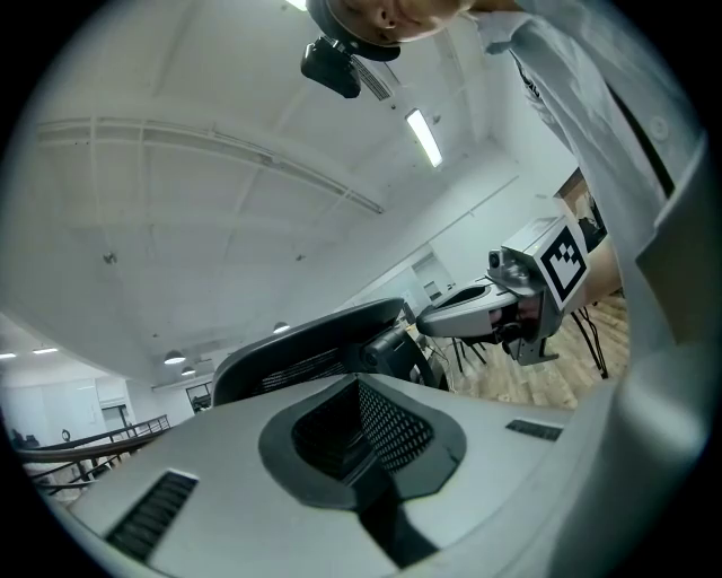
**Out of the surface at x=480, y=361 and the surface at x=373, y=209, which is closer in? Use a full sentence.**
In the depth comparison of the surface at x=480, y=361 and the surface at x=373, y=209, the closer one is the surface at x=480, y=361.

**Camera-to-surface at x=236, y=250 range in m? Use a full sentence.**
The estimated depth of the surface at x=236, y=250 from the camera is 2.91 m.

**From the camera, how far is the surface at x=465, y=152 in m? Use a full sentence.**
Relative to the camera, the surface at x=465, y=152 sits at a depth of 2.57 m.

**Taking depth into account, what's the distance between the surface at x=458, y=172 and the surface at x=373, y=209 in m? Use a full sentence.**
From the surface at x=458, y=172 to the surface at x=373, y=209 it is 1.96 m.

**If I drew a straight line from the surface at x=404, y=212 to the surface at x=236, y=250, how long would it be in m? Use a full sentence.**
The distance from the surface at x=404, y=212 to the surface at x=236, y=250 is 3.59 m.

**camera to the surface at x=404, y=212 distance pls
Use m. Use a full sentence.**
The camera is separated from the surface at x=404, y=212 by 3.47 m.

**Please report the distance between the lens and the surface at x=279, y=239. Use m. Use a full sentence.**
Measured from the camera, the surface at x=279, y=239 is 3.31 m away.

